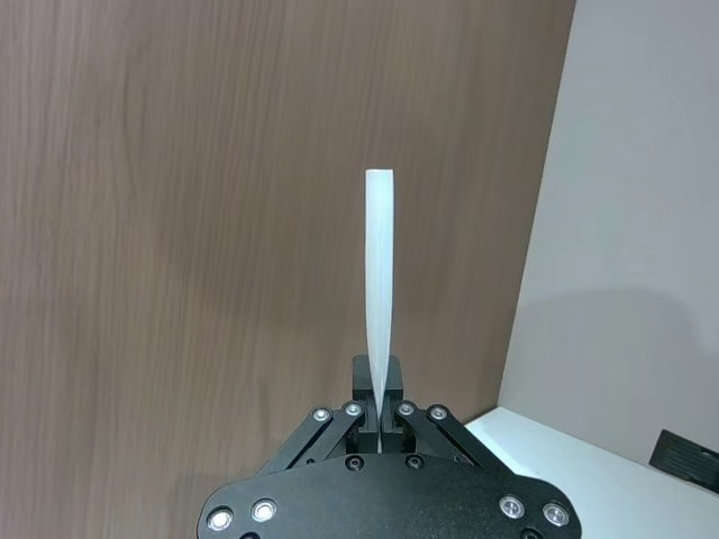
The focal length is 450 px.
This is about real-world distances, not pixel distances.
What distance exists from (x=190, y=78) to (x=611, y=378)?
626mm

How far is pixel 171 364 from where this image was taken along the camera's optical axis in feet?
0.91

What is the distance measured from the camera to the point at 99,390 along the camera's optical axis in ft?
0.82

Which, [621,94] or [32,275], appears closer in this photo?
[32,275]

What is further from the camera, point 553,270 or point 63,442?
point 553,270

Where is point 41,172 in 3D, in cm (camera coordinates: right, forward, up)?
(-14.8, 20.4, 4.8)

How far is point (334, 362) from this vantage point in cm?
39.3

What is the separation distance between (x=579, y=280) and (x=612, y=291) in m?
0.04

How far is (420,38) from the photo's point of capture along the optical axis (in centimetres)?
36.4

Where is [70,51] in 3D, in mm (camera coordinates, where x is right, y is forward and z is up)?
(-133, 201, 103)

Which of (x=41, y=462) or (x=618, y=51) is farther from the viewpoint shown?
(x=618, y=51)

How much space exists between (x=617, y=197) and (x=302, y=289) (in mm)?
458

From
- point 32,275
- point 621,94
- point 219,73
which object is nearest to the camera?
point 32,275

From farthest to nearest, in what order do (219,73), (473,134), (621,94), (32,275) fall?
(621,94) → (473,134) → (219,73) → (32,275)

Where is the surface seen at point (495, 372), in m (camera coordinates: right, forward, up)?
(0.210, 0.685, -0.151)

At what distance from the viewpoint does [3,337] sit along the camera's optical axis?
0.21 m

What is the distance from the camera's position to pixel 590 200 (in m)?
0.60

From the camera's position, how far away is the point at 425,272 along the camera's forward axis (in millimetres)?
461

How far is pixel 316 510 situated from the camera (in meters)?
0.09

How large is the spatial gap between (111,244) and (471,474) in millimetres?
218

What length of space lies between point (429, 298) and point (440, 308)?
0.108 ft

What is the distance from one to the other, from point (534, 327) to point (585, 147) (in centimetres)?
26.6

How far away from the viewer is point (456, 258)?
50.5 cm
